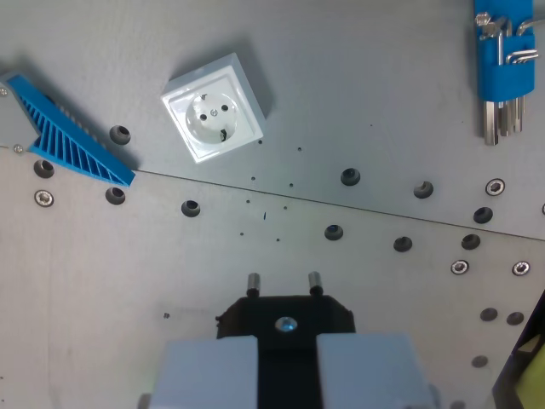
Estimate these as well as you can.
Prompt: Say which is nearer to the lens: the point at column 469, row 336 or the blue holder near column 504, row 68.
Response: blue holder near column 504, row 68

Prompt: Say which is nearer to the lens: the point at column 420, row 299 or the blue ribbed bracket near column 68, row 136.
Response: blue ribbed bracket near column 68, row 136

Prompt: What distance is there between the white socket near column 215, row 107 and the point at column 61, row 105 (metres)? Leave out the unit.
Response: 0.138

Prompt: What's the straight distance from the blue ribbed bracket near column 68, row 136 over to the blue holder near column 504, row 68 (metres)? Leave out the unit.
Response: 0.349

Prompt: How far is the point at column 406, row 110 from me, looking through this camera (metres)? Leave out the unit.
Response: 0.451

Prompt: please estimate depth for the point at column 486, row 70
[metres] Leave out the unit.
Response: 0.421

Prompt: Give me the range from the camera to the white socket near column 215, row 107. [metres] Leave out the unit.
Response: 0.413

